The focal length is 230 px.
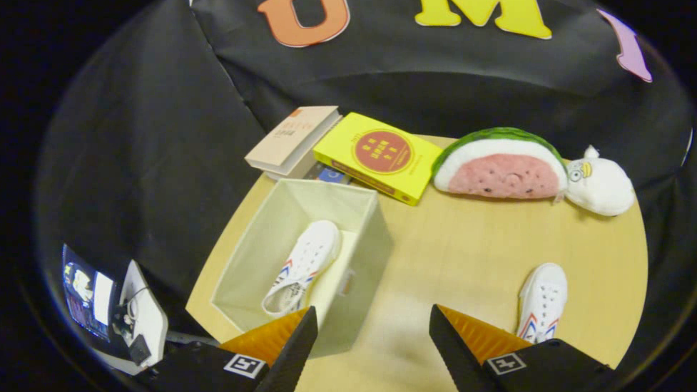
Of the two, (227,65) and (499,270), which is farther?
(227,65)

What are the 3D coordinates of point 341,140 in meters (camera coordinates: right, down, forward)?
(-0.019, -0.148, 0.525)

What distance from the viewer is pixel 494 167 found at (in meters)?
0.350

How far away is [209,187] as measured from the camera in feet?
2.780

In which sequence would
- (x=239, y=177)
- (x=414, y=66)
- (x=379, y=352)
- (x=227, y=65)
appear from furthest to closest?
(x=239, y=177) > (x=227, y=65) > (x=414, y=66) > (x=379, y=352)

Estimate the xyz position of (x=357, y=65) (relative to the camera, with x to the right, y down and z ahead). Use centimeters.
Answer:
(1.2, -44.6, 57.4)

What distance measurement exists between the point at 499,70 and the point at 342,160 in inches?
19.38

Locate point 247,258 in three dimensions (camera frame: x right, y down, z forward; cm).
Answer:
(-17.4, 11.5, 34.6)

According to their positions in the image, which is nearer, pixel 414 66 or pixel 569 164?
pixel 569 164

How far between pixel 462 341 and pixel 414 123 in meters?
0.699

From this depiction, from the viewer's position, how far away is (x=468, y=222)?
0.406 metres

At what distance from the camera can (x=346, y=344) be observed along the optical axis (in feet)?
0.946

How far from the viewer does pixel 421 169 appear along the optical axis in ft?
1.564

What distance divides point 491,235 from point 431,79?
487 mm

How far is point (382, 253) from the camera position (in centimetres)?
36.5

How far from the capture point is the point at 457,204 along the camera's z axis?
446 mm

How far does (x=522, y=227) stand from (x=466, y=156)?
202 mm

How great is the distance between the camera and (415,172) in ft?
1.555

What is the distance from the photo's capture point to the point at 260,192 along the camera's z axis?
0.654 meters

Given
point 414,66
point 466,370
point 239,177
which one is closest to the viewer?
point 466,370

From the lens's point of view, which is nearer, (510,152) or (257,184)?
(510,152)

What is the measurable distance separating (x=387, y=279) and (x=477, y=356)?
32.4 centimetres

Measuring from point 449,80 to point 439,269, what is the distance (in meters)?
0.543
